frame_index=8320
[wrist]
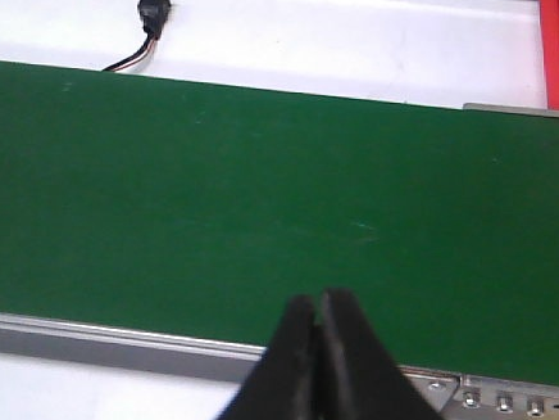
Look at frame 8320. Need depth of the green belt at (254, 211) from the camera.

I'd estimate 32.4 cm.

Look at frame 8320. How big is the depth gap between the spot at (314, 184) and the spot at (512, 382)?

5.1 cm, approximately.

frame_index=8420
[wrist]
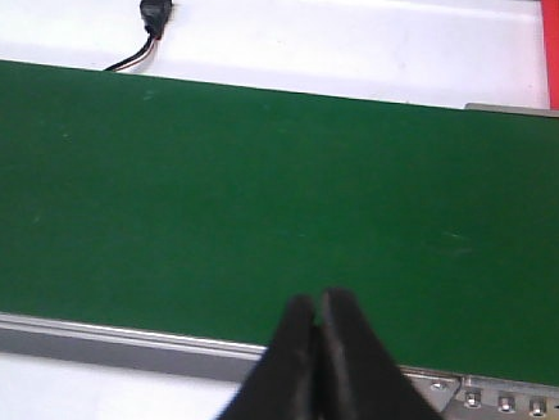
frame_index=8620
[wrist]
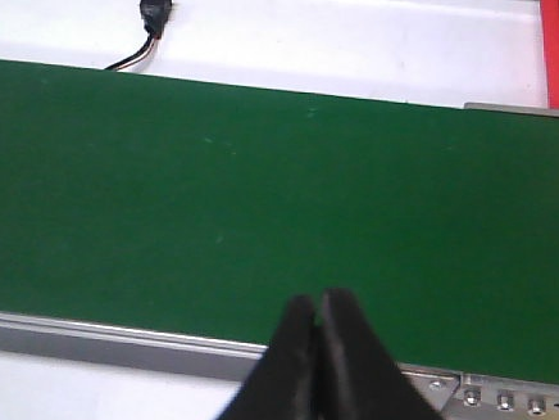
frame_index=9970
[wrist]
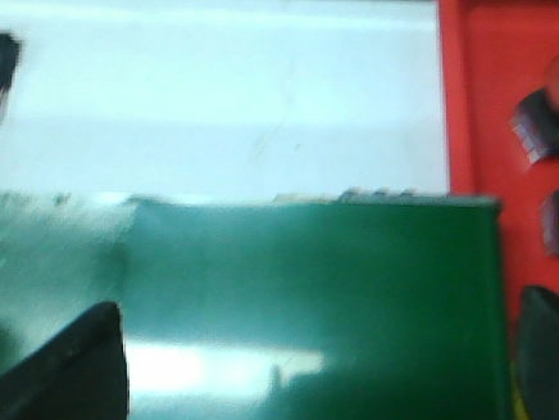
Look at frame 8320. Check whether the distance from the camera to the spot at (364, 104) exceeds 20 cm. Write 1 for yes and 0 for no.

1

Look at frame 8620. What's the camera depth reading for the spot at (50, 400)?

The depth is 35.5 cm.

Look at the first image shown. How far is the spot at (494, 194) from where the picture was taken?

Somewhere near 32.2 cm.

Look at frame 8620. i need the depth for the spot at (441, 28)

It's about 46.9 cm away.

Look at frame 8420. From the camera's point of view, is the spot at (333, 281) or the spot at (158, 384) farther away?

The spot at (158, 384) is further.

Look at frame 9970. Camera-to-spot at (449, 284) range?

Maybe 29.4 cm.

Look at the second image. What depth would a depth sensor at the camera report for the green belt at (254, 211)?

Maybe 32.4 cm.

